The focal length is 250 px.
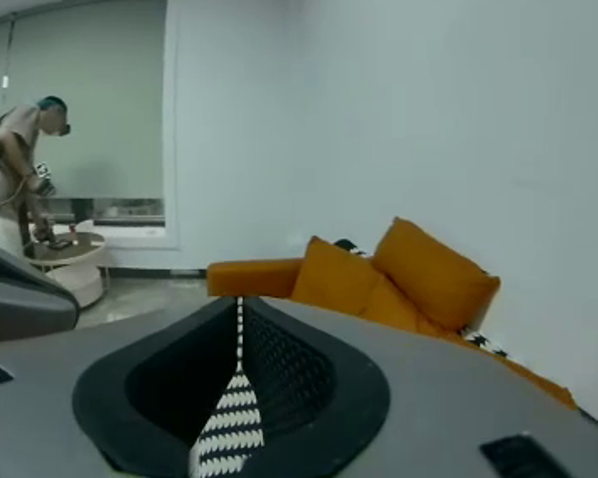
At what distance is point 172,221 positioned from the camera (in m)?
1.786

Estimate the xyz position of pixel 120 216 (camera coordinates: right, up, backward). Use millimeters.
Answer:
(-1477, 121, -1803)

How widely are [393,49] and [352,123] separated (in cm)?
38.4

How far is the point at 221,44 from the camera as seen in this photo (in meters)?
1.434

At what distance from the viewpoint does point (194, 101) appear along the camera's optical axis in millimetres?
1534

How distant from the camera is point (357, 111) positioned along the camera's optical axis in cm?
102.5

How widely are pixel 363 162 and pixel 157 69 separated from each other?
1.727 m

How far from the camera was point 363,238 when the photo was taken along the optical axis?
1114mm

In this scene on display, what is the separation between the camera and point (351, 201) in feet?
3.856

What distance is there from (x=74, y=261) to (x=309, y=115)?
1835mm

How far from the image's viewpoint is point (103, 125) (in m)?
1.491

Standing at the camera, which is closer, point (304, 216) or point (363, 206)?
point (363, 206)

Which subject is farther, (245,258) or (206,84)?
(245,258)

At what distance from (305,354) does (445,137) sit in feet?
2.506

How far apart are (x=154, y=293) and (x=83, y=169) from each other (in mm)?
1193

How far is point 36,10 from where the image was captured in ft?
2.792

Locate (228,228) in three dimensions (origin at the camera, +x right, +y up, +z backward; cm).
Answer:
(-54.1, 7.2, -192.1)

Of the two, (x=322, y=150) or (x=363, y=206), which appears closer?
(x=363, y=206)

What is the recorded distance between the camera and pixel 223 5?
1.322m

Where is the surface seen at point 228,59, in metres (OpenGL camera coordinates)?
(-0.485, 1.301, -1.490)

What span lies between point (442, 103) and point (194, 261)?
1897mm
